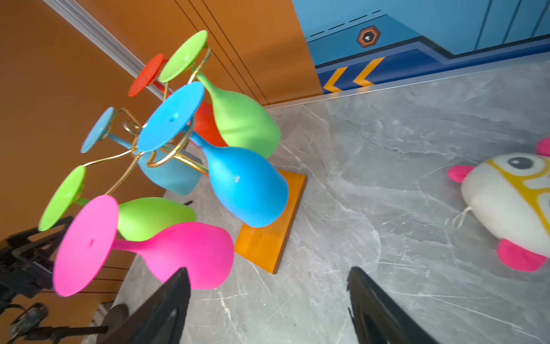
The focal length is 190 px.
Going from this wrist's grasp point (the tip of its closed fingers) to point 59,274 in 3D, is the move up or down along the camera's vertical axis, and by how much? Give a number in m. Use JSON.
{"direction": "down", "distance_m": 0.034}

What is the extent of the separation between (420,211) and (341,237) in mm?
139

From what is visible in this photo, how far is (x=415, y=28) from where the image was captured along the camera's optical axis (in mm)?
393

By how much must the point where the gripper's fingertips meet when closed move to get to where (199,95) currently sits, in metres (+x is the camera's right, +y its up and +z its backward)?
(-0.056, 0.105, -0.065)

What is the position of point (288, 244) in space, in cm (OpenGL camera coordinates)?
(4.4, -15.8, -42.1)

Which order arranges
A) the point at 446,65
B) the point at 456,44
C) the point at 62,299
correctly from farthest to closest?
the point at 62,299, the point at 446,65, the point at 456,44

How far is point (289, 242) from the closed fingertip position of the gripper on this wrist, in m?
0.35

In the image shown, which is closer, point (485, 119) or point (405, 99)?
point (485, 119)

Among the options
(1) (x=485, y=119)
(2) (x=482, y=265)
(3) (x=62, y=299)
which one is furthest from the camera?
(3) (x=62, y=299)

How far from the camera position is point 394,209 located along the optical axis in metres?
0.35

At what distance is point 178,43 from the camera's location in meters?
0.59

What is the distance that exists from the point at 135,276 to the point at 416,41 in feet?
3.18

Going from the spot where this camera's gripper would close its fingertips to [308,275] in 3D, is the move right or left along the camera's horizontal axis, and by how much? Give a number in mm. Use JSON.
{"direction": "right", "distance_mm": 80}

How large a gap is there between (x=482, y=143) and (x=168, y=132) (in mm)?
483

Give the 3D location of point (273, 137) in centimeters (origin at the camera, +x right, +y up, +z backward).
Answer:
(0.8, 4.3, -30.5)

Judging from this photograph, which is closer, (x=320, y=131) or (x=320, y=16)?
(x=320, y=16)

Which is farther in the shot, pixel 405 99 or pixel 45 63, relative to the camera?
pixel 45 63

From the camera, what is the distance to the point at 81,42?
1.968 ft

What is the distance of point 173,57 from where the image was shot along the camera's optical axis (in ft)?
0.79

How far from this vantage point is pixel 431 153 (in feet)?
1.19

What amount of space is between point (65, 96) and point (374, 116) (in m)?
0.87

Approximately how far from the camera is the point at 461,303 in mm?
264

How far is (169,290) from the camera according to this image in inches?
3.05

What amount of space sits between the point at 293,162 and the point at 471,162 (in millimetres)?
335

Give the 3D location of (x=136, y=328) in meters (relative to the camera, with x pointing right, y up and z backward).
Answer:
(-0.042, -0.048, -0.061)

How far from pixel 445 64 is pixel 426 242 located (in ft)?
1.24

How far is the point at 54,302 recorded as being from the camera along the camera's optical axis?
56.1 centimetres
